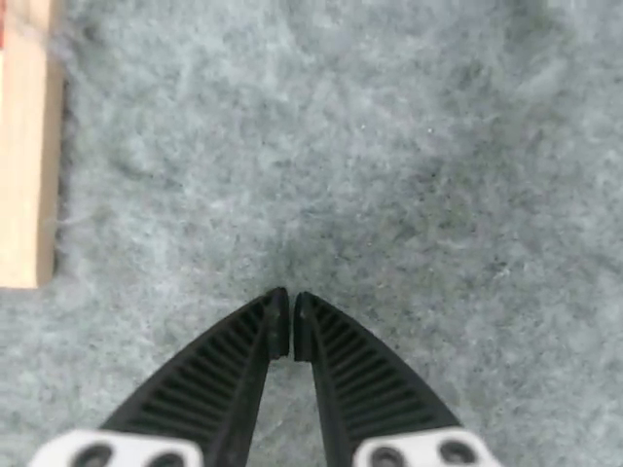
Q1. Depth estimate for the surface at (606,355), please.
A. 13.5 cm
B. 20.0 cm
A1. A. 13.5 cm

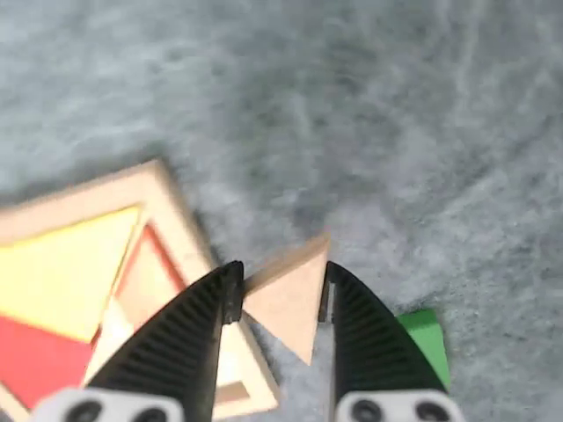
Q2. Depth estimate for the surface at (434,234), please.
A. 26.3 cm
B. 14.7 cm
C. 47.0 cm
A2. B. 14.7 cm

